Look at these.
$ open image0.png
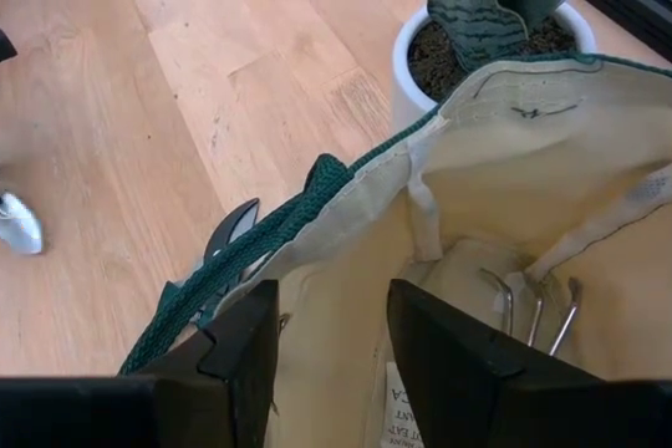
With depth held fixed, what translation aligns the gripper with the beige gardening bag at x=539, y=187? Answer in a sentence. To point right at the beige gardening bag at x=539, y=187, I need to shift 0.078 metres to the right and 0.018 metres up.
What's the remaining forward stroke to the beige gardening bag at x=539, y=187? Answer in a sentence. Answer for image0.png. The approach-axis offset between the TCP and the beige gardening bag at x=539, y=187 is 0.044 metres.
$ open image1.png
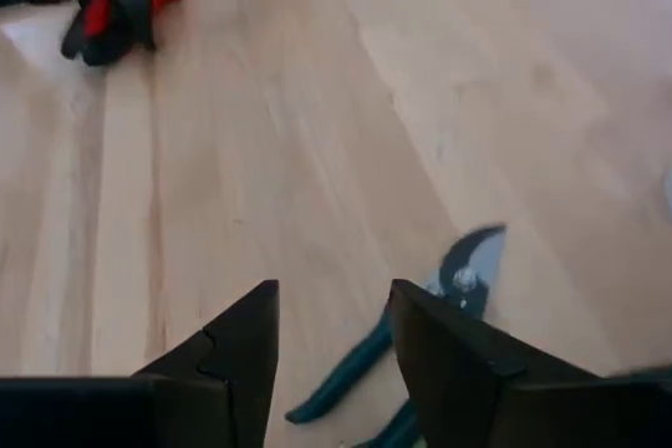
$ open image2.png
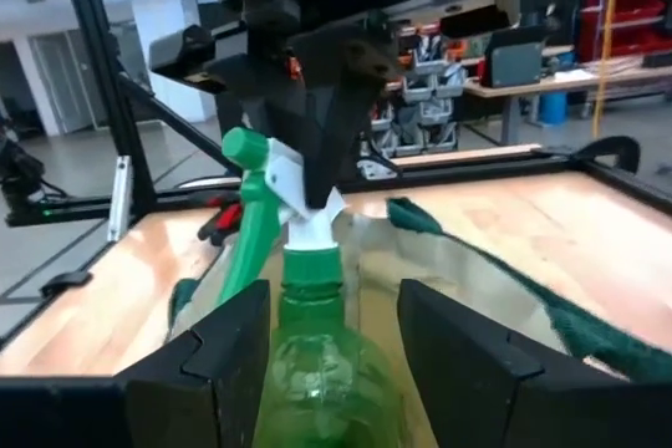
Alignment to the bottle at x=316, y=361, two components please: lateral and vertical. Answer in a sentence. Along its own axes, the gripper should go toward the bottle at x=316, y=361 by 0.000 metres to the left and 0.062 metres down.
